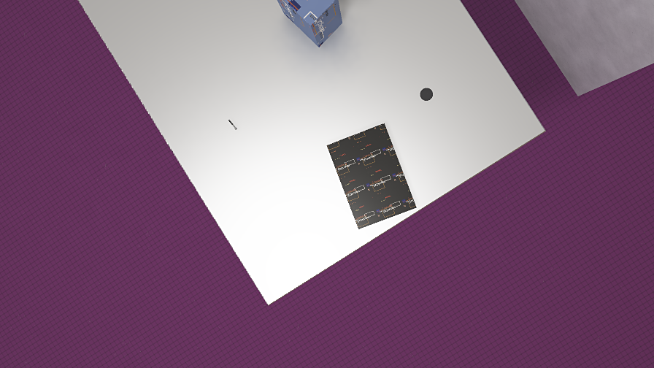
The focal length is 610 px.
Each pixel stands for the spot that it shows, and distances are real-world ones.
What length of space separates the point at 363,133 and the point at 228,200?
0.295 m

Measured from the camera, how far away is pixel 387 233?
179.1 centimetres

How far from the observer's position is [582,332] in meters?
1.749

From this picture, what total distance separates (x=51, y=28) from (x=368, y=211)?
127.7 cm

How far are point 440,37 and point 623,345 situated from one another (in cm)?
112.8

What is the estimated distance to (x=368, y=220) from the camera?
3.831ft

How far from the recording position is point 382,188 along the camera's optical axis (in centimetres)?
116.6

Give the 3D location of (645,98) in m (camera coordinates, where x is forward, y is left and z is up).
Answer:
(1.738, -0.909, 0.245)

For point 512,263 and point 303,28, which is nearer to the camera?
point 303,28

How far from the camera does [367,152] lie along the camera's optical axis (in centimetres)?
116.8

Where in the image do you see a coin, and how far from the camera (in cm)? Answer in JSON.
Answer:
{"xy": [426, 94], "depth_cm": 116.7}

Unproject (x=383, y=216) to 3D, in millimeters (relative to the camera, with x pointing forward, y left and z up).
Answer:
(1166, -108, -62)

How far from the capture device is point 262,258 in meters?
1.192

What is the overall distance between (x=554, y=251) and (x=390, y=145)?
2.757 ft

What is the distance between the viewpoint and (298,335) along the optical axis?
1.810 m

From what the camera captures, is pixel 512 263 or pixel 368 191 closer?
pixel 368 191

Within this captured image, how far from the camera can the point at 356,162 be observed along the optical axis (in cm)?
117.0

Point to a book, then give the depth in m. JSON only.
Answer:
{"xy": [371, 176], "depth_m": 1.167}
